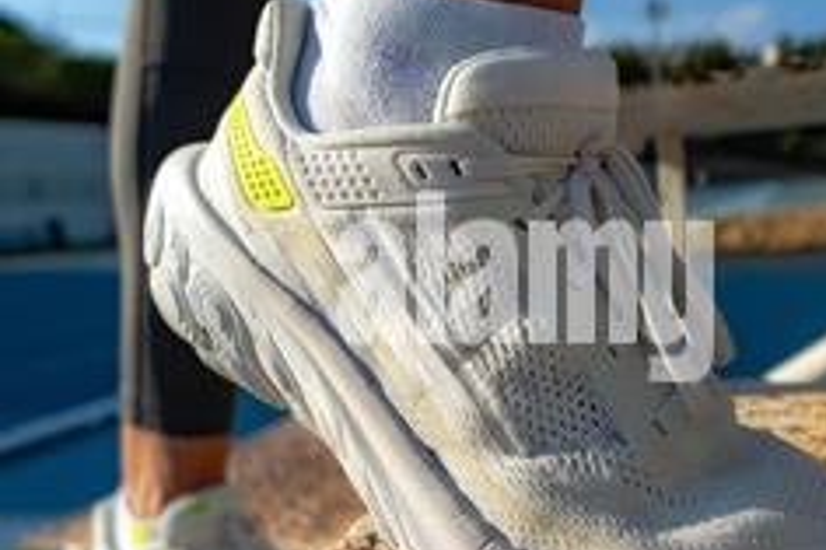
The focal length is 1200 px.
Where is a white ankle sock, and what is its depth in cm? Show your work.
Location: (404, 47)
Edge pixels: (299, 68), (575, 15)
Size in the image = sqrt((575 - 299)^2 + (68 - 15)^2) = 281 px
True size: about 9.2 cm
Distance = focal length * true size / size in the image = 1200 * 9.2 / 281 = 39.3 cm
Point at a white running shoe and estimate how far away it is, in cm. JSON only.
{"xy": [526, 422], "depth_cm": 36.4}
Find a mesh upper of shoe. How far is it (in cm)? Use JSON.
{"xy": [610, 418], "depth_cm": 36.5}
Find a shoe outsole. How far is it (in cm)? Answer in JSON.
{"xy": [449, 520], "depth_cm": 36.7}
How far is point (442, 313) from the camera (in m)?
0.374
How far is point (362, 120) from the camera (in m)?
0.395
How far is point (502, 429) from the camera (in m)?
0.364
